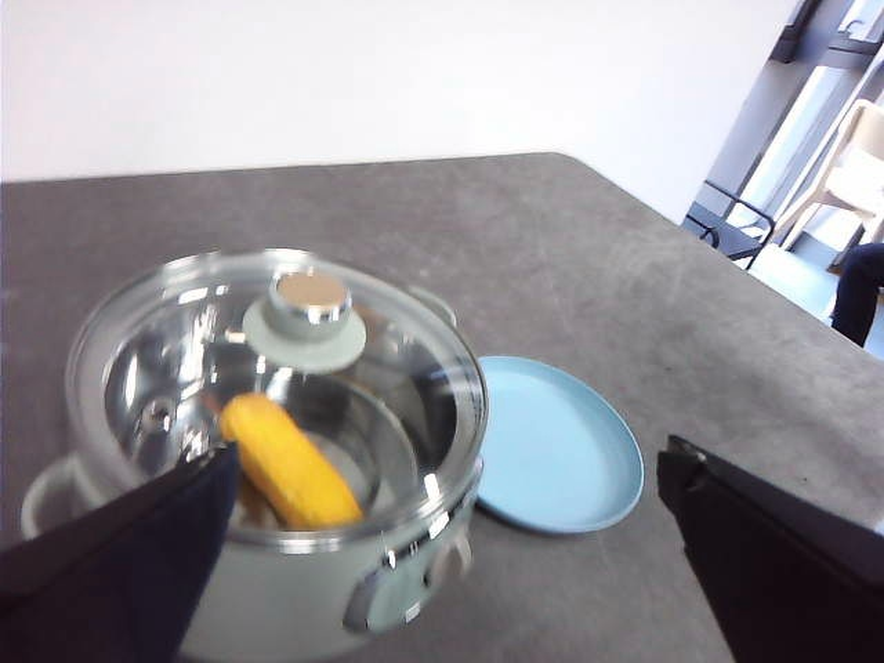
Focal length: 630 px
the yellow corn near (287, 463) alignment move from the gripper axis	Left 10.1 centimetres, down 13.8 centimetres
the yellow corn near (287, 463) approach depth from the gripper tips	22.6 centimetres
